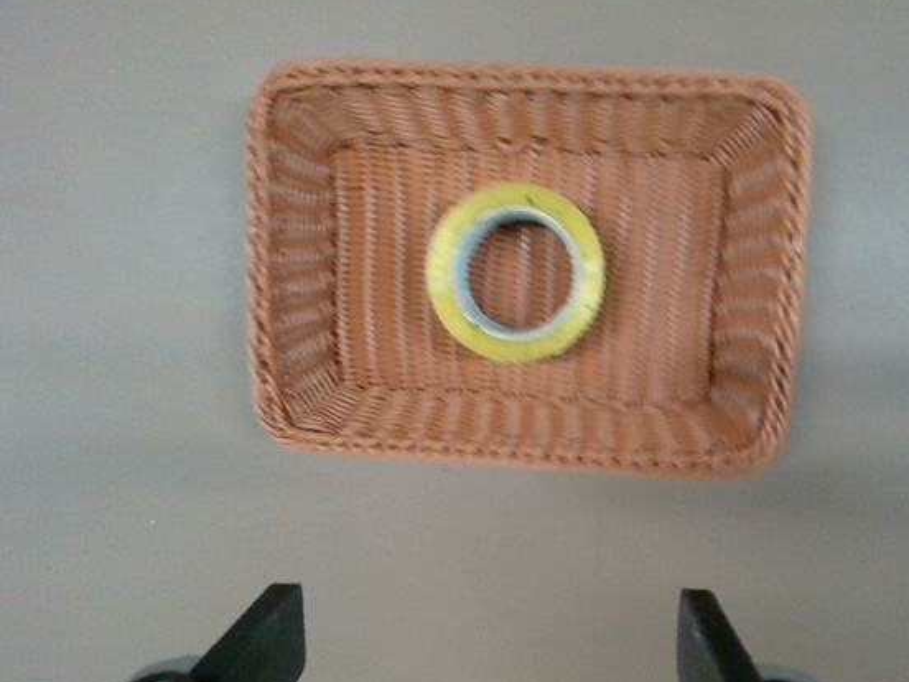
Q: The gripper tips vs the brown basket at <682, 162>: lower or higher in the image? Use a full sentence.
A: In the image, the gripper tips appear lower than the brown basket at <682, 162>.
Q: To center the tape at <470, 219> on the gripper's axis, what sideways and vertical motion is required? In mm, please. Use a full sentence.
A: Aligning the claw with the tape at <470, 219> in gripper coordinates takes 29 millimetres left and 144 millimetres up.
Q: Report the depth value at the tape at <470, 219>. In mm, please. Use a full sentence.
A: The camera's distance to the tape at <470, 219> comes out to 404 millimetres.
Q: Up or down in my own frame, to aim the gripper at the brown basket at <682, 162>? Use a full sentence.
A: To aim directly at the brown basket at <682, 162>, the end effector must shift, in its own frame, up.
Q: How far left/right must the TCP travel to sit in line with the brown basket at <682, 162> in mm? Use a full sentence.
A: The lateral offset of the brown basket at <682, 162> from the gripper fingertips is 113 millimetres right.
